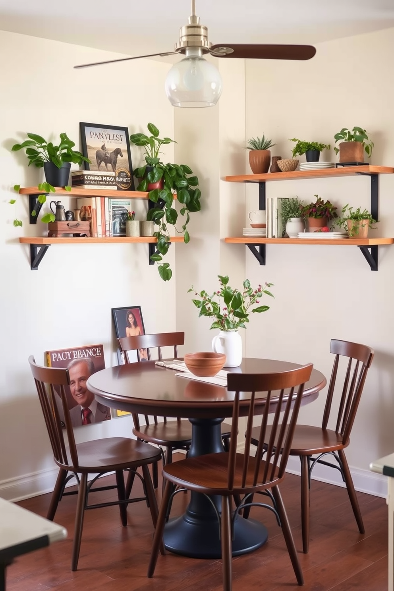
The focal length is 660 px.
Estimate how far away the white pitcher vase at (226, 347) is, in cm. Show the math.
Endpoints: (227, 331), (227, 367)
True size ~ 18.6 cm
Apparent size = 367 - 331 = 36 px
Depth = focal length * true size / apparent size = 660 * 18.6 / 36 = 341.0 cm
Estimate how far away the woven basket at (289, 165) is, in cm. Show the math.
Endpoints: (277, 163), (299, 162)
True size ~ 12.9 cm
Apparent size = sqrt((299 - 277)**2 + (163 - 162)**2) = 22 px
Depth = focal length * true size / apparent size = 660 * 12.9 / 22 = 387.0 cm
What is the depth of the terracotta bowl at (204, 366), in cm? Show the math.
Endpoints: (183, 361), (225, 361)
True size ~ 20.1 cm
Apparent size = 225 - 183 = 42 px
Depth = focal length * true size / apparent size = 660 * 20.1 / 42 = 315.9 cm
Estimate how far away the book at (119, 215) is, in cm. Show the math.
Endpoints: (119, 199), (119, 236)
True size ~ 22.9 cm
Apparent size = 236 - 199 = 37 px
Depth = focal length * true size / apparent size = 660 * 22.9 / 37 = 408.5 cm
